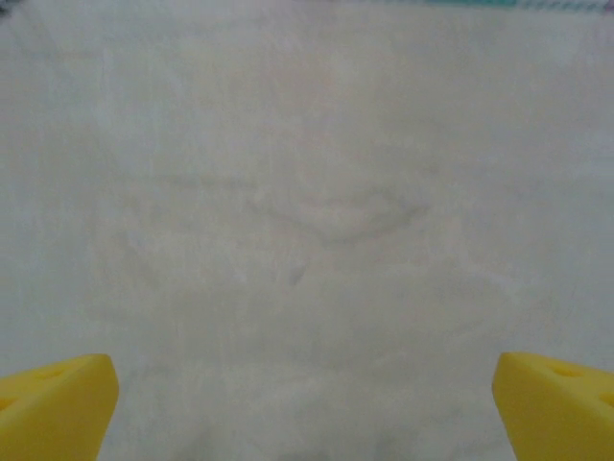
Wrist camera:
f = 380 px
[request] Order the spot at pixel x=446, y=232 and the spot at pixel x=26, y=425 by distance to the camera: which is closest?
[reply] spot at pixel x=26, y=425
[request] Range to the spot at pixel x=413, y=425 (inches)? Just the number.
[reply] 5.9
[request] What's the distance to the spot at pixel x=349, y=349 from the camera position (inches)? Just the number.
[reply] 6.5
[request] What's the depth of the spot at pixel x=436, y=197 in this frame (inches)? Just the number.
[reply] 8.4
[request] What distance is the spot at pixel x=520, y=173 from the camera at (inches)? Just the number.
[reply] 8.9
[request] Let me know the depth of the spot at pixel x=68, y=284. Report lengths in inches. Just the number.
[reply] 7.0
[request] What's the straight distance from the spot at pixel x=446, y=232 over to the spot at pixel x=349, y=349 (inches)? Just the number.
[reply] 3.3
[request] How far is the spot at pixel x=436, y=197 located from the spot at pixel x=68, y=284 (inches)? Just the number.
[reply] 7.7
